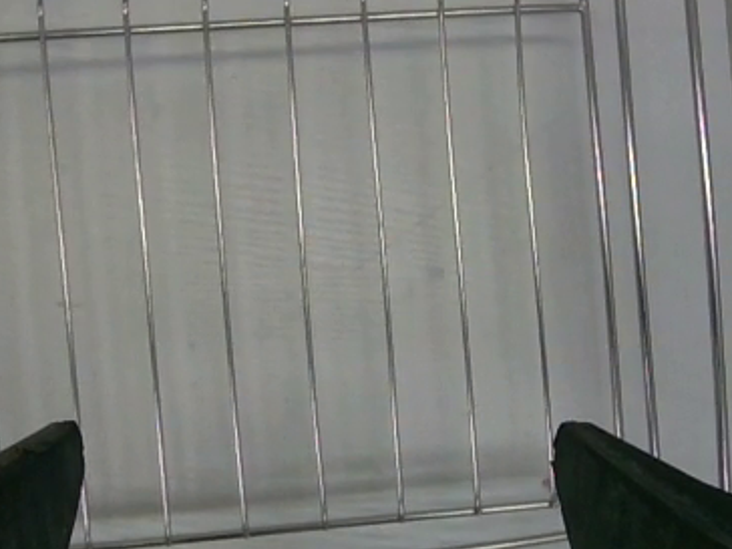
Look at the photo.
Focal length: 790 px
Is the spot at (604, 83) less than 8 inches from the camera?
No.
So how far is the spot at (212, 393) from the spot at (103, 107)? A rough figure will do.
Approx. 5 inches.
If I'm looking through this camera, how far away is the spot at (103, 107)? A rough figure will do.
Approx. 13 inches.
